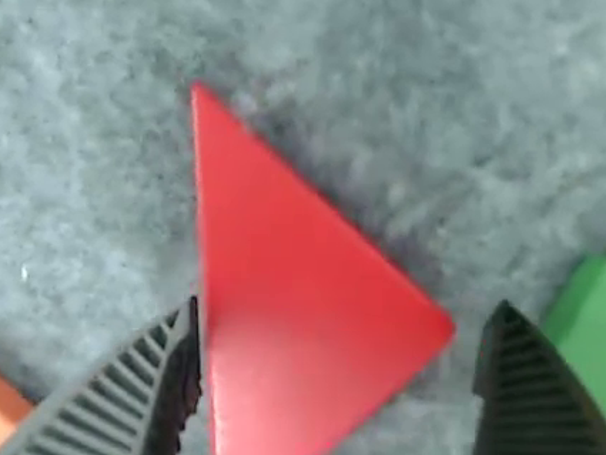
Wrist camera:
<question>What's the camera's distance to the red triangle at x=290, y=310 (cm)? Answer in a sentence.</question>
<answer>The distance between the lens and the red triangle at x=290, y=310 is 11.6 centimetres.</answer>
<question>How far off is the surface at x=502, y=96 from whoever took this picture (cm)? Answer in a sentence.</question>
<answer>The range from the camera to the surface at x=502, y=96 is 12.3 centimetres.</answer>
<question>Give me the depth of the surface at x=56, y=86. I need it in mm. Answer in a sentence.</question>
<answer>Measured from the camera, the surface at x=56, y=86 is 119 millimetres away.</answer>
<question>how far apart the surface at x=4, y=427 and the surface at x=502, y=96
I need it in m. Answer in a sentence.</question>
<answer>The estimated distance from the surface at x=502, y=96 to the surface at x=4, y=427 is 0.115 metres.</answer>
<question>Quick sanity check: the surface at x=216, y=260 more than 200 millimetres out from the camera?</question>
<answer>Nope.</answer>
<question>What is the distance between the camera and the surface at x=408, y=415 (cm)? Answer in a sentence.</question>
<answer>Seen from the camera, the surface at x=408, y=415 lies at a depth of 13.8 centimetres.</answer>
